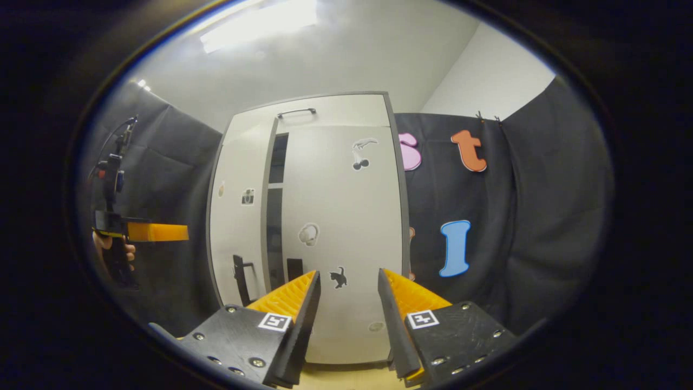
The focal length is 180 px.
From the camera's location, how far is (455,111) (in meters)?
1.17

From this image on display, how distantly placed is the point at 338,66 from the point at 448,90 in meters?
1.13

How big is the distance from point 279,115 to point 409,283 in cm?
50.4

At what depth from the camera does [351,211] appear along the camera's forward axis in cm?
35.7

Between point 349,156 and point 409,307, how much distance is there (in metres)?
0.35

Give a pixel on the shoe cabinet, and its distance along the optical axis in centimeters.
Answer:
[308, 227], 35.4 centimeters

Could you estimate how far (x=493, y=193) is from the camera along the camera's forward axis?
606 millimetres

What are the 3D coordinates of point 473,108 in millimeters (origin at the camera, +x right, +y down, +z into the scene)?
(981, -797, 920)

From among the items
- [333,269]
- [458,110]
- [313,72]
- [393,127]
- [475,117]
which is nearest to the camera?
[333,269]

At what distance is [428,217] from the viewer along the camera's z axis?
0.70 m

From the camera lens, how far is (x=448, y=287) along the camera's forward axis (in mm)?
623

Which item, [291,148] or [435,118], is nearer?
[291,148]

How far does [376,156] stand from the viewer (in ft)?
1.23

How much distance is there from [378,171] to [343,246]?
19.4cm

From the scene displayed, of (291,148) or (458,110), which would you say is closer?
(291,148)

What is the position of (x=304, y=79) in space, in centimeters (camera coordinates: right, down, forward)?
(-45.1, -141.0, 137.3)

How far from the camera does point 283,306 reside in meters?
0.09

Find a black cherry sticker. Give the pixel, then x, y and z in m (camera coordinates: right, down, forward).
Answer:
(361, 162), at (0.030, -0.091, 0.375)

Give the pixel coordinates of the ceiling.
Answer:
(335,60)

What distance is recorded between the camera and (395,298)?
9.7cm
